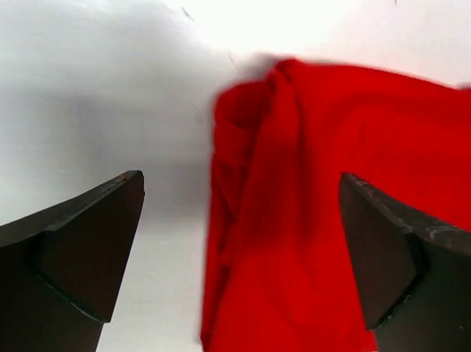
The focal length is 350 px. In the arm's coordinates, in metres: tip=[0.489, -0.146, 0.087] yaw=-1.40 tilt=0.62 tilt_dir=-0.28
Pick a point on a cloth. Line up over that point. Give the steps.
Cloth: at (458, 155)
Going straight down, the gripper lands at: (208, 130)
Error right in the picture ~ 0.150 m
Error up in the picture ~ -0.016 m
Picture right, in the arm's axes = (cos(yaw), sin(yaw)) = (cos(-1.40), sin(-1.40)) = (0.170, -0.985)
Picture up, in the arm's axes = (-sin(yaw), cos(yaw)) = (0.985, 0.170)
Move = error right * picture right + error up * picture up = 0.150 * (0.170, -0.985) + (-0.016) * (0.985, 0.170) = (0.010, -0.150) m
Target = tip + move = (0.489, -0.146) + (0.010, -0.150) = (0.499, -0.296) m
Length of the move = sqrt(0.010**2 + (-0.150)**2) = 0.150 m
Lined up to begin with (within 0.02 m)? 0.150 >= 0.02, so no
